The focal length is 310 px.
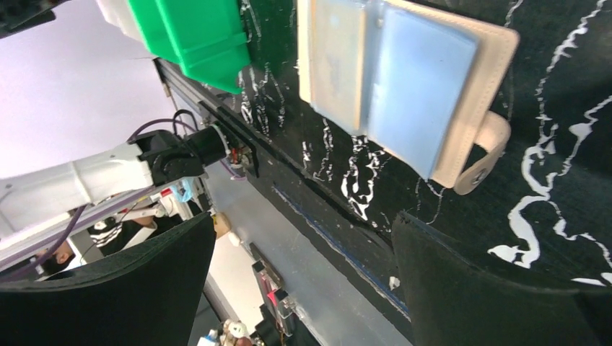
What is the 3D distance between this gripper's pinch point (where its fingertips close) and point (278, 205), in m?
0.37

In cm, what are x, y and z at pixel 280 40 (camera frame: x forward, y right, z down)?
(29.1, -2.4, -12.7)

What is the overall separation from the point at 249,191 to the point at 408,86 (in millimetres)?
479

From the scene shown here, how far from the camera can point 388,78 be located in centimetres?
19.8

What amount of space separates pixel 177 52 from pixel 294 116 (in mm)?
128

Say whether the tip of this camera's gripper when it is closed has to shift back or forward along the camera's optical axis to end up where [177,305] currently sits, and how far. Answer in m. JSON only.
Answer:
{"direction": "back", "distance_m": 0.045}

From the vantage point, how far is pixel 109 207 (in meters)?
0.78

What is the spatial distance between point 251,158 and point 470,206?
35.9 centimetres

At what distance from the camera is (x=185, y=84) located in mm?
637

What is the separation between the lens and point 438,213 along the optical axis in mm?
237

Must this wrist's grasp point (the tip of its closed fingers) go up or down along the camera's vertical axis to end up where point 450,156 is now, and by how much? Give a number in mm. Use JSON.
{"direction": "up", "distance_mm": 32}

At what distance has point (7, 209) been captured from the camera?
380 millimetres

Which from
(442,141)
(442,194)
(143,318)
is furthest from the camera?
(442,194)

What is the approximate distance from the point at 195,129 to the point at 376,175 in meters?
0.57

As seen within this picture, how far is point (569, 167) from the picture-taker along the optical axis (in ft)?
0.49

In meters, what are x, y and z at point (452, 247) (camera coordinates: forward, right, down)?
(0.097, 0.046, 0.022)

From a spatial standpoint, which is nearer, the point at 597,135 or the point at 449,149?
the point at 597,135

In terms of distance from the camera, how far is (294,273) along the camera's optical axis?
663mm

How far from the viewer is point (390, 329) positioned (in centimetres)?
40.4

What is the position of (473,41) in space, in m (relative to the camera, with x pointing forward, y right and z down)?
(0.149, 0.080, -0.065)

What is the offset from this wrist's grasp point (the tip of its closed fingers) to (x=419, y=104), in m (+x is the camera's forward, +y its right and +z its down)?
(0.040, 0.070, -0.062)

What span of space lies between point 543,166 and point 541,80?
0.04 metres

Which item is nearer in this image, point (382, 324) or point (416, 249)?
point (416, 249)

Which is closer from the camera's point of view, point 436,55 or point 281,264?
point 436,55

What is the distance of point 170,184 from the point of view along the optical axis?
1.626 feet

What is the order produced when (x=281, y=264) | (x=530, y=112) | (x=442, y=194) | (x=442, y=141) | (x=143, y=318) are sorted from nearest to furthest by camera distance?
(x=143, y=318) → (x=530, y=112) → (x=442, y=141) → (x=442, y=194) → (x=281, y=264)

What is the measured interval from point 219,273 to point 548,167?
1.58 m
